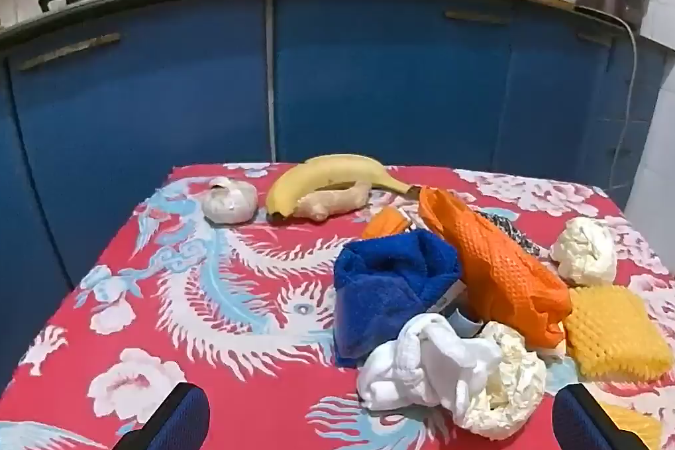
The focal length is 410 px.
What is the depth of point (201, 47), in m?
0.458
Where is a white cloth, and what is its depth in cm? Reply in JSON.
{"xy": [432, 366], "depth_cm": 19.5}
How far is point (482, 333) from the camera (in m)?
0.222
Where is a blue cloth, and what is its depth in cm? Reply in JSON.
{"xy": [387, 280], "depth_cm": 23.0}
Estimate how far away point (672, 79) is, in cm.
100.1
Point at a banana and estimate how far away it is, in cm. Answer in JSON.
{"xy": [340, 169], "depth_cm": 42.0}
